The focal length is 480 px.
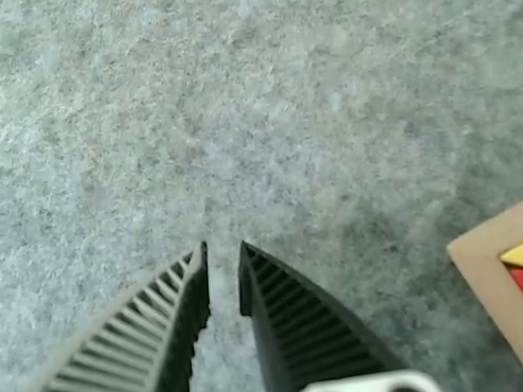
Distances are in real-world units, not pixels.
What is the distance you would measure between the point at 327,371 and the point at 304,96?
102mm

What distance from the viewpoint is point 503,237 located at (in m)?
0.122

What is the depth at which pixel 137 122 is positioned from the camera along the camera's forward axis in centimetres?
17.8

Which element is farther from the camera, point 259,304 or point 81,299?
point 81,299

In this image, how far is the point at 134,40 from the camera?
0.603 feet

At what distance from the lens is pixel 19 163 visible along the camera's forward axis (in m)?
0.185

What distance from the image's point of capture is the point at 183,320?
0.102m

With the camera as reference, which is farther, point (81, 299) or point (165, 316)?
point (81, 299)

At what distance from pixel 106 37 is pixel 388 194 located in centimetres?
12.4

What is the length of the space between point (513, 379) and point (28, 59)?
203 millimetres

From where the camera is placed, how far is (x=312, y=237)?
156 millimetres

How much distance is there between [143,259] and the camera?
168 mm

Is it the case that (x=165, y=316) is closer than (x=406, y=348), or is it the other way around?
(x=165, y=316)

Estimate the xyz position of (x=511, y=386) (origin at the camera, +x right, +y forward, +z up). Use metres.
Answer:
(0.068, 0.135, -0.052)

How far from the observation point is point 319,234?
6.12 inches

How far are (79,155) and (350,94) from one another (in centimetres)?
10.3

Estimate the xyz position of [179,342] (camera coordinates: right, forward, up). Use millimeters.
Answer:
(-16, 96, -29)

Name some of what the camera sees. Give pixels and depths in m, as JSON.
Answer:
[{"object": "tray", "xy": [493, 284], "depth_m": 0.120}]
